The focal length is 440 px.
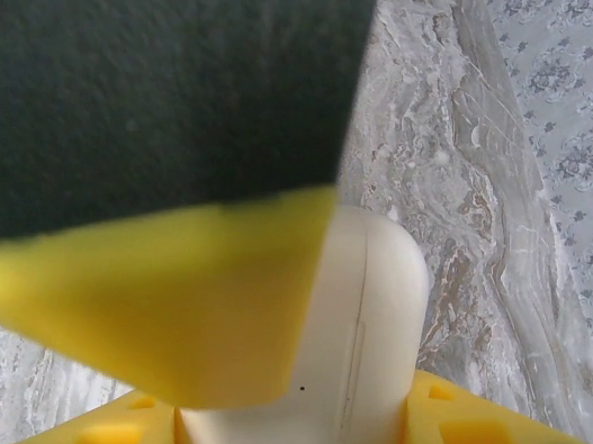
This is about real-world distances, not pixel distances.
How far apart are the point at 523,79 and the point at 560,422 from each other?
0.412m

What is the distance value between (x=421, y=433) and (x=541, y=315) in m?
0.456

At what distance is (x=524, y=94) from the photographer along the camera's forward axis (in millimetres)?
579

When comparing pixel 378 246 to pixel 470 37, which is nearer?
pixel 378 246

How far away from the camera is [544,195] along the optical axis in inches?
20.71

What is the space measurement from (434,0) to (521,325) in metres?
0.390

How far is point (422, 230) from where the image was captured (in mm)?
408

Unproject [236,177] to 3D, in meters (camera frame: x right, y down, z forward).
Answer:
(-0.005, -0.004, 0.035)

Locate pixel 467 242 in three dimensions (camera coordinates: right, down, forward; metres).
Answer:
(0.167, 0.020, 0.433)

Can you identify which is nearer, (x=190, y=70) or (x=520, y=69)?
(x=190, y=70)

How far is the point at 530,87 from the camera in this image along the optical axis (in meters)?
0.573

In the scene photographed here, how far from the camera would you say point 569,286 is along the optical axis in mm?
495

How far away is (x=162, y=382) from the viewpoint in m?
0.050

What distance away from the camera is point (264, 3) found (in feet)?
0.109

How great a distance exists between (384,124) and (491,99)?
19.1 cm

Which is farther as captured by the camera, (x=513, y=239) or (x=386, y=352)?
(x=513, y=239)

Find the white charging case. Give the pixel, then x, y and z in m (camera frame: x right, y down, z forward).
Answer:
(370, 338), at (0.012, 0.019, 0.071)

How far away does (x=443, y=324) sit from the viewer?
384 millimetres
